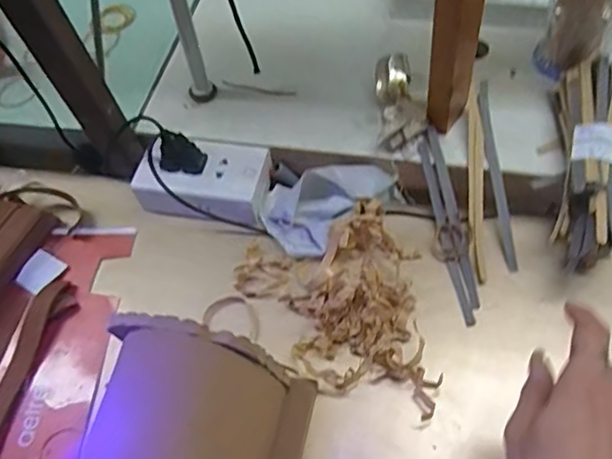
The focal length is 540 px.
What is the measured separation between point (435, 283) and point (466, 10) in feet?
0.749

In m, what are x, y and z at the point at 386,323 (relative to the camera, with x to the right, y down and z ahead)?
(0.071, 0.082, 0.451)

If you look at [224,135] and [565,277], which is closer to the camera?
[565,277]

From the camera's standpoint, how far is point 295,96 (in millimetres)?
601

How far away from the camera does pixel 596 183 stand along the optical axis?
44.2cm

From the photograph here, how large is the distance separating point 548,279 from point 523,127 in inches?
6.33

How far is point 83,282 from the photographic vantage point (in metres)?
0.532

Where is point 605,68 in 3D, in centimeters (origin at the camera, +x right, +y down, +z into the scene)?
(28.5, -15.1, 49.7)

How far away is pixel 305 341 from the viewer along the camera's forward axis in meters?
0.457

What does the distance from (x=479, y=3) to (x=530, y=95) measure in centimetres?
15.2

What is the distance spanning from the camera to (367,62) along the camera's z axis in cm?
61.1

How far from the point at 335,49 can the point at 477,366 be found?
38.6 cm

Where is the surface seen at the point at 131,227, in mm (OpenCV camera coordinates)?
(-169, 2, 565)

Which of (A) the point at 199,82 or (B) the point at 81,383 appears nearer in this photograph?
(B) the point at 81,383

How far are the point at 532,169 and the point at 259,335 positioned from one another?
303mm

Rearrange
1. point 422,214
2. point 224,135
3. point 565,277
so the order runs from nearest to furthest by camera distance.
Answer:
point 565,277
point 422,214
point 224,135

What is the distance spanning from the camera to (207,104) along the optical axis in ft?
1.994

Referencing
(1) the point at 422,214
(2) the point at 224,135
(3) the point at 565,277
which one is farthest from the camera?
(2) the point at 224,135

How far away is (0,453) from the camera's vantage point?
1.466ft

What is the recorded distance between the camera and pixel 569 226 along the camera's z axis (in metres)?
0.454

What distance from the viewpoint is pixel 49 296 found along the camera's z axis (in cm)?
51.9

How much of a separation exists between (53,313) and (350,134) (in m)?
0.327
